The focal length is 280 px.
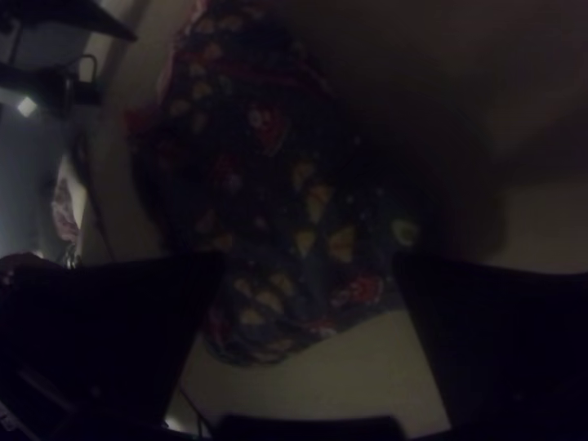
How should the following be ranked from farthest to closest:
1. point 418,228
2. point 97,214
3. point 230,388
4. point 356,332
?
point 97,214
point 230,388
point 356,332
point 418,228

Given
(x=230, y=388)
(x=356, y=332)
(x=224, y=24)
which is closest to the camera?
(x=224, y=24)

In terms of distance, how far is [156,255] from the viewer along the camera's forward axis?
0.967 ft

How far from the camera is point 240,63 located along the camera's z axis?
0.450 feet

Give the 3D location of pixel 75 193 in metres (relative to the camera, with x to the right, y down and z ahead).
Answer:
(-1.504, -0.131, 1.488)

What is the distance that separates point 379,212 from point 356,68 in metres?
0.093

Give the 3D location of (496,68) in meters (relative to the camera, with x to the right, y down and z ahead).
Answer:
(0.109, -0.079, 0.105)

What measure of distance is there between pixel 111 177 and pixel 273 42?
1.104 ft

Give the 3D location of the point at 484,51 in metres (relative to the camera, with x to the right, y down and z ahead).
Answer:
(0.105, -0.090, 0.106)

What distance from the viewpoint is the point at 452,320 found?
0.064 metres

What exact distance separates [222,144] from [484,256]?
0.581 ft

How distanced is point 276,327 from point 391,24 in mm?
208

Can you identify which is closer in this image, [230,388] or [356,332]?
[356,332]

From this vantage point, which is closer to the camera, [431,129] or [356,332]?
[431,129]

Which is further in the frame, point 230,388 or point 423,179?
point 230,388

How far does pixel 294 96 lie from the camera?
12.6 centimetres

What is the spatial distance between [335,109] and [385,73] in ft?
0.163

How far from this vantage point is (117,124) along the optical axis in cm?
32.2

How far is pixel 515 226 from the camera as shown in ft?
0.381

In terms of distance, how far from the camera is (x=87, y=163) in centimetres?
40.7

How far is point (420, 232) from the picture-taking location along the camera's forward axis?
113 millimetres

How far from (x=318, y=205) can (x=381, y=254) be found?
39mm

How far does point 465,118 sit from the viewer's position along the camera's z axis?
0.399 ft
